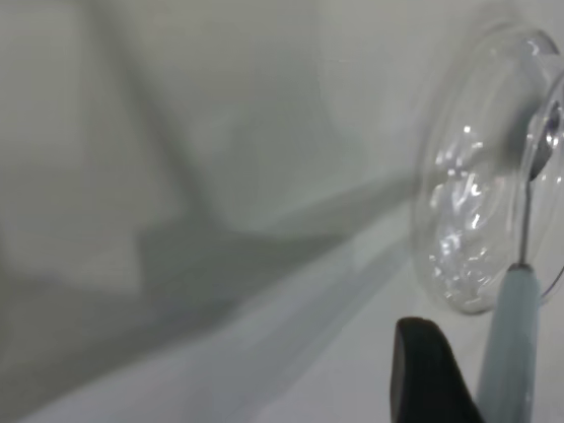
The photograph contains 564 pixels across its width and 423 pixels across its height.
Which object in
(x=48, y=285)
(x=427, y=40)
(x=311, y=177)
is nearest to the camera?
(x=48, y=285)

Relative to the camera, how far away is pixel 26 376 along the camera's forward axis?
0.104 metres

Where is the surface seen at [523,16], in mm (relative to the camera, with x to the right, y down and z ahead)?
(81, -66, 212)

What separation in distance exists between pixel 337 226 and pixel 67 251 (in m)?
0.074

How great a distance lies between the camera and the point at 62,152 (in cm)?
10.1

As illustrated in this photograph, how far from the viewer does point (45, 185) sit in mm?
100

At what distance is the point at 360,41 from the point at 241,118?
42mm

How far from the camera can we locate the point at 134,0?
0.343 ft

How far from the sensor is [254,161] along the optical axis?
0.133 m

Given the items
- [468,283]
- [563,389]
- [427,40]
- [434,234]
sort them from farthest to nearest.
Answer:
1. [563,389]
2. [468,283]
3. [434,234]
4. [427,40]

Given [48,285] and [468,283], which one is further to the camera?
[468,283]

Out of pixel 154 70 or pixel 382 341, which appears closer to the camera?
pixel 154 70

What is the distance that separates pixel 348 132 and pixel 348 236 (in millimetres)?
28

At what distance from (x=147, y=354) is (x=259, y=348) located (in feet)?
0.107

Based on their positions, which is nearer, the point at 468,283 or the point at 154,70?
the point at 154,70

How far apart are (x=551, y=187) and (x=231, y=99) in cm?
18.2

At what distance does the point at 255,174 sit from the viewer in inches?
5.27

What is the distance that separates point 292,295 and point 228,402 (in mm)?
29

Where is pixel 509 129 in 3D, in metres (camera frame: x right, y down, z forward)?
(0.080, -0.029, 0.221)

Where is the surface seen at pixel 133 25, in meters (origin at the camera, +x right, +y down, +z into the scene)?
(-0.025, -0.031, 0.105)

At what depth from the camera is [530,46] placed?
0.220 meters

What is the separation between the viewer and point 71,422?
4.42 inches

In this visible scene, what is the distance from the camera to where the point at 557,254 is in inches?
11.27
